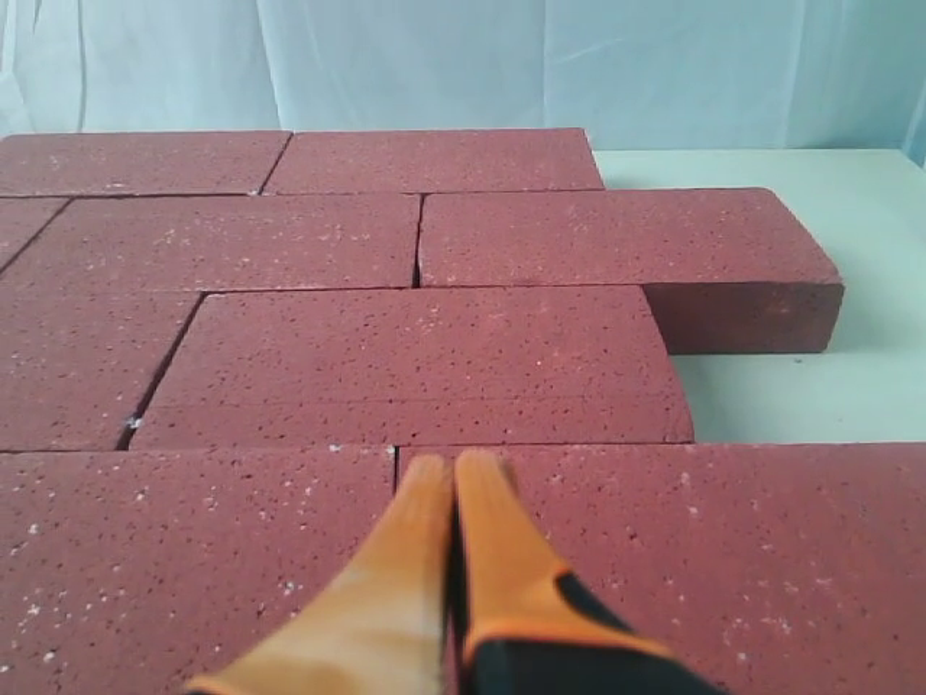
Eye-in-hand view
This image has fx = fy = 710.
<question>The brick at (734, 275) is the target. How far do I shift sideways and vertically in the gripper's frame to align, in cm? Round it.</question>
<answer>Move the gripper 15 centimetres to the right and 4 centimetres down.</answer>
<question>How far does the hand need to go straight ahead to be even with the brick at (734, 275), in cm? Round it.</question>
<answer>It's 28 centimetres.</answer>
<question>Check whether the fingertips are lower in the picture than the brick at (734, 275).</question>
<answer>Yes.</answer>
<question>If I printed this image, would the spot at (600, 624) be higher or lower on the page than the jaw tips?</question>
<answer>The spot at (600, 624) is lower in the image.</answer>
